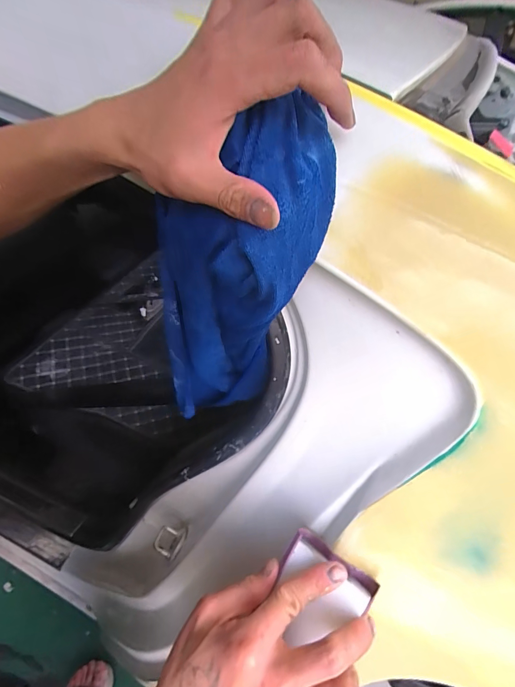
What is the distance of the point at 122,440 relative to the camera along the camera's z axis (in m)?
0.837

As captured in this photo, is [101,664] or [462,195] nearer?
[462,195]

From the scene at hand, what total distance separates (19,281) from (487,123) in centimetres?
146.8

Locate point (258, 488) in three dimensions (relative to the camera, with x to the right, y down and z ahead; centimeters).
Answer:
(0.1, 15.2, 37.4)

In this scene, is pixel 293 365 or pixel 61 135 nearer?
pixel 61 135

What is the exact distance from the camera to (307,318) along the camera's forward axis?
0.297 meters

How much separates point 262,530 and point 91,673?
1035 mm

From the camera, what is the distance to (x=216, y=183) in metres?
0.206

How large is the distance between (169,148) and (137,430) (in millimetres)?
745

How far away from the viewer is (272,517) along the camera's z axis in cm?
36.1

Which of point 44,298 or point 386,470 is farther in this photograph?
point 44,298

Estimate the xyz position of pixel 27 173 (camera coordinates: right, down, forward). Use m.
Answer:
(-0.160, -0.118, 0.247)

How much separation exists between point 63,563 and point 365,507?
35.62 inches

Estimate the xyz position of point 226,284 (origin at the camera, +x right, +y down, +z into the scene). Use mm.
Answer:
(-21, -40, 242)

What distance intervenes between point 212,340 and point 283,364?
0.236ft

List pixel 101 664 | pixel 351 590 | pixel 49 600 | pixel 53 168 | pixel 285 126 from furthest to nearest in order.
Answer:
1. pixel 49 600
2. pixel 101 664
3. pixel 351 590
4. pixel 53 168
5. pixel 285 126

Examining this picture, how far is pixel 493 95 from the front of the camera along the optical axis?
1.042 meters

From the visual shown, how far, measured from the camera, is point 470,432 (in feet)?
0.828

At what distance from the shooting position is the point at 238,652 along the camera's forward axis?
23.1 centimetres

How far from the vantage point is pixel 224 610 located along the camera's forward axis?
0.273 m

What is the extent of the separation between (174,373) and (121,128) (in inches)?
9.54

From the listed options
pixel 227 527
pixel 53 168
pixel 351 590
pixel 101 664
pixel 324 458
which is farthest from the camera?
pixel 101 664

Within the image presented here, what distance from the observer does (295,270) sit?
23.7 cm
